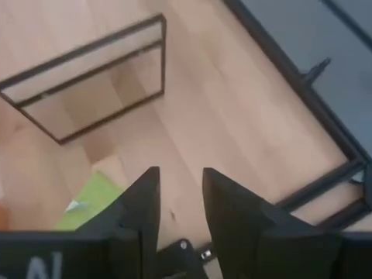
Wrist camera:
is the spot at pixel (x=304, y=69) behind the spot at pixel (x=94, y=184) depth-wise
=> Yes
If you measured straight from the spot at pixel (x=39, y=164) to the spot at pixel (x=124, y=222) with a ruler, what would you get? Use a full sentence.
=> The actual distance between the spot at pixel (x=39, y=164) and the spot at pixel (x=124, y=222) is close to 40.4 cm.
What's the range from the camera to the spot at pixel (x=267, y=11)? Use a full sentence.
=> The spot at pixel (x=267, y=11) lies at roughly 54.4 cm from the camera.
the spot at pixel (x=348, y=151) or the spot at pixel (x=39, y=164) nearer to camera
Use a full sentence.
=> Between the spot at pixel (x=348, y=151) and the spot at pixel (x=39, y=164), the one closer to the camera is the spot at pixel (x=39, y=164).
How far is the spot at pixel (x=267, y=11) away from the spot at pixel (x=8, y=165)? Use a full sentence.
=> The estimated distance from the spot at pixel (x=8, y=165) to the spot at pixel (x=267, y=11) is 57.4 cm.
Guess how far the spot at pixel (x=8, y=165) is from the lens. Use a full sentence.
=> The camera is separated from the spot at pixel (x=8, y=165) by 38.9 cm.
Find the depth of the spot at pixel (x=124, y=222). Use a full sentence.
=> The spot at pixel (x=124, y=222) lies at roughly 6.0 cm from the camera.
